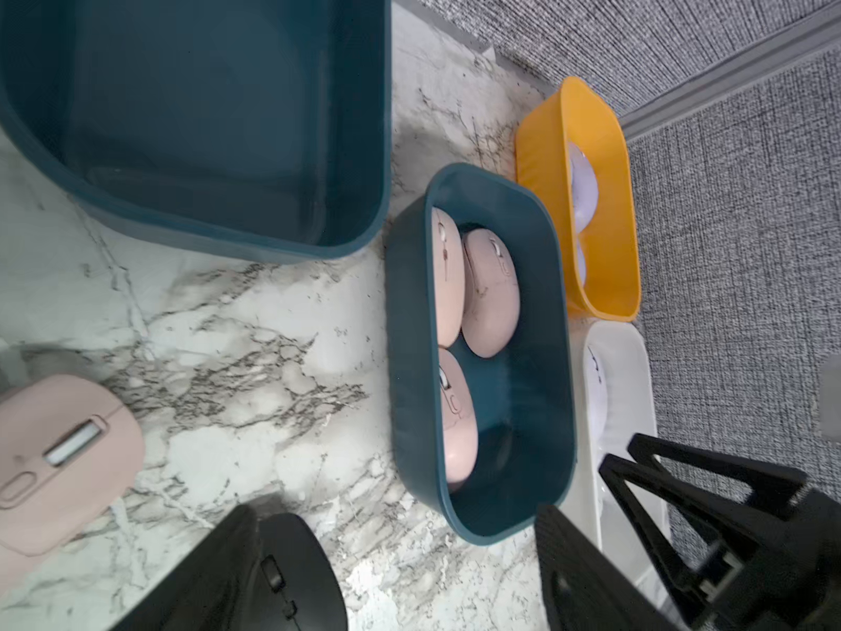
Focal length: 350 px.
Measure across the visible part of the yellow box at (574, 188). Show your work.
Physical span ≈ 21.6 cm
Endpoints: (563, 81), (588, 316)
Span in the image = sqrt((588 - 563)^2 + (316 - 81)^2) = 236 px
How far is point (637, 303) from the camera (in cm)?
40.4
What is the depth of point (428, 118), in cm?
31.8
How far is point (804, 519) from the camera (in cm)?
14.8
